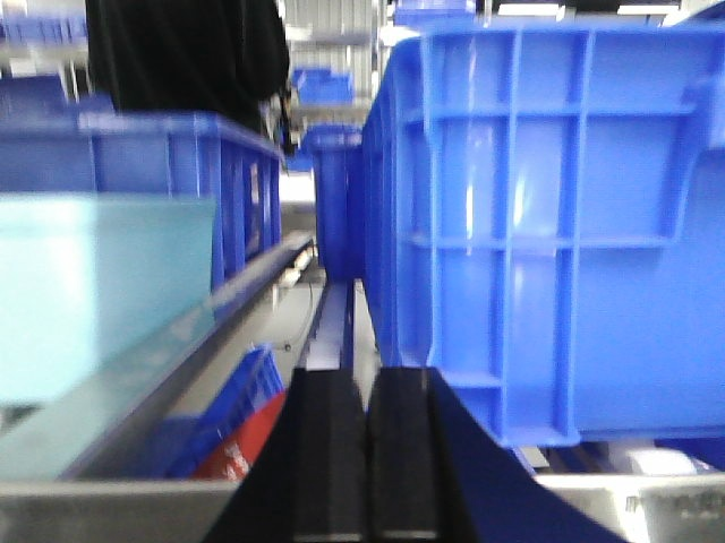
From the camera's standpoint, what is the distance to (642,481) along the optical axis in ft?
0.681

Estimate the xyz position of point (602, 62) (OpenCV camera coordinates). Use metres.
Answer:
(0.094, -0.075, 0.222)

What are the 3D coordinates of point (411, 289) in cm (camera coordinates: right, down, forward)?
(2.3, 1.7, 25.5)

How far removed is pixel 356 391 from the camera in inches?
3.94

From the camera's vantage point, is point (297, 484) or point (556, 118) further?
point (556, 118)

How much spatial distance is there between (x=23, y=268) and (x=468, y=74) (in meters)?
0.245

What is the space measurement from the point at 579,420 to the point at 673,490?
5.0cm

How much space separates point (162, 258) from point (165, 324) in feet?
0.169

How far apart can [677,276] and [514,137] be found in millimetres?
96

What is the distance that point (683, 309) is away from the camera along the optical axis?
0.246m

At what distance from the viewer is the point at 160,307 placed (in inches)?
15.87

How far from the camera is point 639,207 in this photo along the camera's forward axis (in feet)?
0.771

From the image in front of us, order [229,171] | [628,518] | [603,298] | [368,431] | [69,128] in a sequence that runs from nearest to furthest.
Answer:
[368,431]
[628,518]
[603,298]
[69,128]
[229,171]

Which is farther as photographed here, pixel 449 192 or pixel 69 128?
pixel 69 128

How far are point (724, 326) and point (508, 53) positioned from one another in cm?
15.3

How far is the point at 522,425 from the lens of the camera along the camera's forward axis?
0.825 ft

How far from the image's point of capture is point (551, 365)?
246 mm

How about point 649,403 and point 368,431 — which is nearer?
point 368,431

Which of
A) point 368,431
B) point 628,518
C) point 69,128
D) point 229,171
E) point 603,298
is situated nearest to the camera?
point 368,431

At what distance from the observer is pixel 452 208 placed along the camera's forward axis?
23.4cm

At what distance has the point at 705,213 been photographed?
0.783ft

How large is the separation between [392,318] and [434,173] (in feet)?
0.267

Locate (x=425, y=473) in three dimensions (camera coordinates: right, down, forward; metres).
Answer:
(0.009, 0.032, 0.082)
